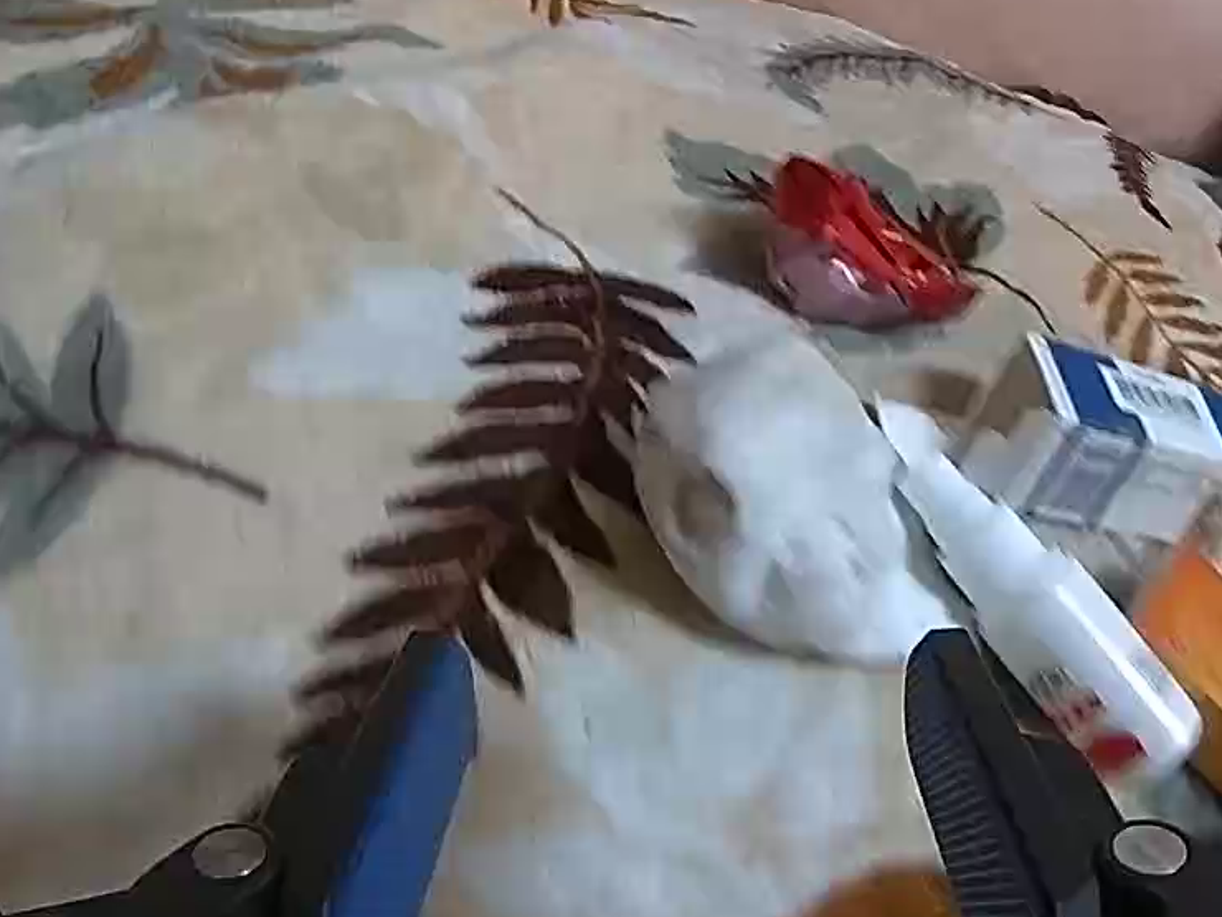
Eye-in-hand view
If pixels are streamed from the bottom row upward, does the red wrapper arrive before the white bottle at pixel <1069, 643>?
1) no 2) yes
1
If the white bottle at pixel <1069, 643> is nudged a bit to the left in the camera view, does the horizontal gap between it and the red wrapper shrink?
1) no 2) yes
2
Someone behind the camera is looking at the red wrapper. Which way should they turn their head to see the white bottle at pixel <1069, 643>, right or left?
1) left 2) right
2
